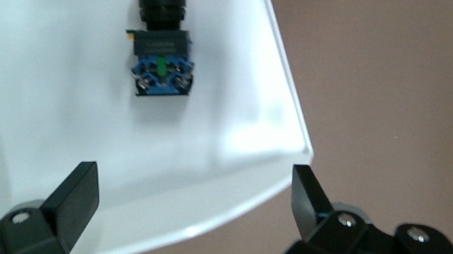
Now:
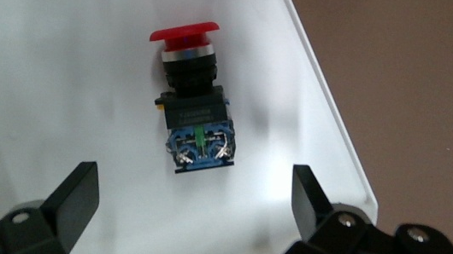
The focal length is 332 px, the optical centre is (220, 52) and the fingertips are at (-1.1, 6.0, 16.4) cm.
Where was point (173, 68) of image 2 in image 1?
[147, 3]
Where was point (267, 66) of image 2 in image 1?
[230, 18]
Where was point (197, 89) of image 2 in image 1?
[164, 24]
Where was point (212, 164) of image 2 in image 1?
[169, 92]
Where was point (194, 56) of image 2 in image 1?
out of view
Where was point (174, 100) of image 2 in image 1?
[144, 31]
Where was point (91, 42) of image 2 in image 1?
out of view
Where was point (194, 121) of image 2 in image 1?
[158, 51]
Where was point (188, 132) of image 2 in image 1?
[152, 61]
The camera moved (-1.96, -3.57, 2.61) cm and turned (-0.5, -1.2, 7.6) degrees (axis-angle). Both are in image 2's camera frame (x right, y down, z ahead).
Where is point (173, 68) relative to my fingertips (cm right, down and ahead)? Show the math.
In image 1: (147, 3)
Lens distortion: small
With the camera's turn undone = (147, 3) rotated by (0.5, 1.2, -7.6) degrees = (148, 10)
Shift in y = 10 - 68 = -58 px
Pixels from centre = 10 - 52 = -42 px
Depth = (focal length * move down - pixels from centre * move ahead) / shift = (332 * (-3.57) - (-42) * 2.61) / (-58) = (-1185.24 - (-109.62)) / (-58) = -1075.62 / (-58) = 18.5 cm
Right of the camera = (x - centre x) * depth / focal length = (173 - 220) * 18.5 / 332 = -2.6 cm
Down from the camera = (y - centre y) * depth / focal length = (68 - 52) * 18.5 / 332 = 0.9 cm
Offset = (right, down, depth) - fingertips = (-2.6, 0.9, 18.5) - (-1.1, 6.0, 16.4) = (-1.5, -5.1, 2.1) cm
Would closing now pinch that exact spot? no
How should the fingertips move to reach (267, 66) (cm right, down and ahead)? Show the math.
In image 1: (230, 18)
Lens distortion: small
With the camera's turn undone = (230, 18) rotated by (0.5, 1.2, -7.6) degrees = (232, 14)
Shift in y = 14 - 66 = -52 px
Pixels from centre = 14 - 52 = -38 px
Depth = (focal length * move down - pixels from centre * move ahead) / shift = (332 * (-3.57) - (-38) * 2.61) / (-52) = (-1185.24 - (-99.18)) / (-52) = -1086.06 / (-52) = 20.9 cm
Right of the camera = (x - centre x) * depth / focal length = (267 - 220) * 20.9 / 332 = 3.0 cm
Down from the camera = (y - centre y) * depth / focal length = (66 - 52) * 20.9 / 332 = 0.9 cm
Offset = (right, down, depth) - fingertips = (3.0, 0.9, 20.9) - (-1.1, 6.0, 16.4) = (4.1, -5.1, 4.5) cm
Would closing now pinch that exact spot? no
